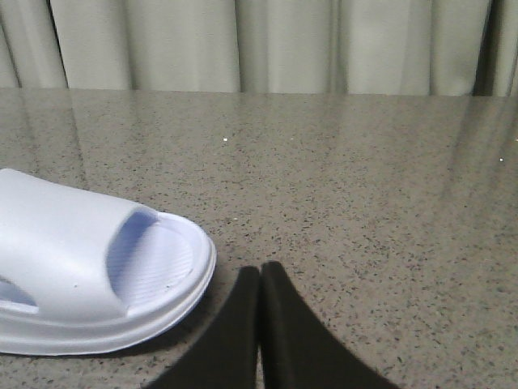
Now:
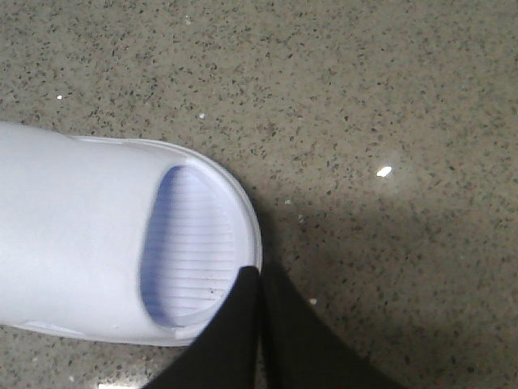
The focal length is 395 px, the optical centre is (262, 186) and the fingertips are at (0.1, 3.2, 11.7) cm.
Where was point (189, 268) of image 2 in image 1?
[149, 277]
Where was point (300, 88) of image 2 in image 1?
[249, 202]
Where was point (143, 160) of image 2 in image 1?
[122, 202]
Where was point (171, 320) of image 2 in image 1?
[126, 303]
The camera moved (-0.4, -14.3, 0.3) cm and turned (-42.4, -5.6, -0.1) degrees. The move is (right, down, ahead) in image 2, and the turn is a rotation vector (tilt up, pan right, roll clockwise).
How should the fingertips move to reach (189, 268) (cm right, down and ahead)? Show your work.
Match in image 1: (149, 277)
Lens distortion: small
With the camera's turn undone = (149, 277) rotated by (42.4, 5.6, 0.1) degrees = (181, -36)
Parallax in y = -36 - 268 = -304 px
Pixels from centre = -36 - 186 = -222 px
Depth = (focal length * move down - pixels from centre * move ahead) / parallax = (395 * (-14.3) - (-222) * 0.3) / (-304) = (-5648.5 - (-66.6)) / (-304) = -5581.9 / (-304) = 18.4 cm
Right of the camera = (x - centre x) * depth / focal length = (189 - 262) * 18.4 / 395 = -3.4 cm
Down from the camera = (y - centre y) * depth / focal length = (268 - 186) * 18.4 / 395 = 3.8 cm
From the fingertips = (right, down, depth) - fingertips = (-3.4, 3.8, 18.4) - (0.1, 3.2, 11.7) = (-3.5, 0.6, 6.7) cm
Between the fingers? no
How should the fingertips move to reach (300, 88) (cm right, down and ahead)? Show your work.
Match in image 1: (249, 202)
Lens distortion: small
With the camera's turn undone = (249, 202) rotated by (42.4, 5.6, 0.1) degrees = (292, -147)
Parallax in y = -147 - 88 = -235 px
Pixels from centre = -147 - 186 = -333 px
Depth = (focal length * move down - pixels from centre * move ahead) / parallax = (395 * (-14.3) - (-333) * 0.3) / (-235) = (-5648.5 - (-99.9)) / (-235) = -5548.6 / (-235) = 23.6 cm
Right of the camera = (x - centre x) * depth / focal length = (300 - 262) * 23.6 / 395 = 2.3 cm
Down from the camera = (y - centre y) * depth / focal length = (88 - 186) * 23.6 / 395 = -5.9 cm
From the fingertips = (right, down, depth) - fingertips = (2.3, -5.9, 23.6) - (0.1, 3.2, 11.7) = (2.2, -9.1, 11.9) cm
Between the fingers? no
